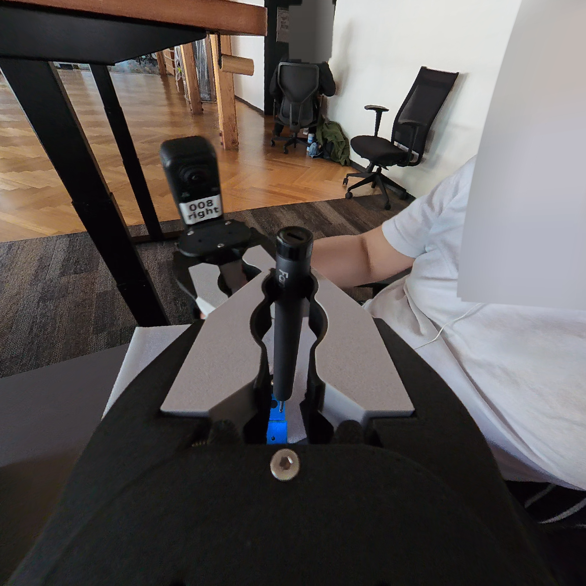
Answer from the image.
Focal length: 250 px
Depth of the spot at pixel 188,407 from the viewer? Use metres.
0.06 m
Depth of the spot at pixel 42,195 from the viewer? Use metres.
2.01 m
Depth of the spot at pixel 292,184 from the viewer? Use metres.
2.59 m
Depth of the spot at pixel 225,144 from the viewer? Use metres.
3.20 m
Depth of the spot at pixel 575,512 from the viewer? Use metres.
0.36 m
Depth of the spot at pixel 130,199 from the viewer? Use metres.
2.08 m
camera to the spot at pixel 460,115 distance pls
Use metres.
1.96 m
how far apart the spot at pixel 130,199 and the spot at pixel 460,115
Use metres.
2.78 m
